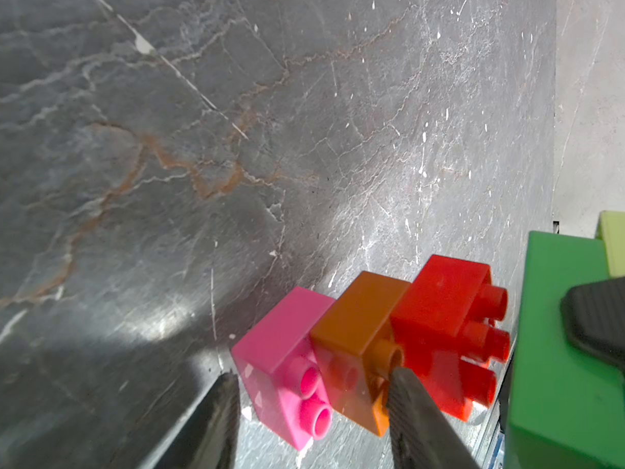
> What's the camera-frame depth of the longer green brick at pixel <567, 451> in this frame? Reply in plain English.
The camera is 2.5 inches from the longer green brick at pixel <567, 451>.
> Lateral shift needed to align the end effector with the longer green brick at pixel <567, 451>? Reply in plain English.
Around 1.8 inches right.
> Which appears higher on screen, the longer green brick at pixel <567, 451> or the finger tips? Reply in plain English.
In the picture, the finger tips appear higher than the longer green brick at pixel <567, 451>.
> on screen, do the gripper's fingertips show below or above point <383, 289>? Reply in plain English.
In the frame, the gripper's fingertips are below point <383, 289>.
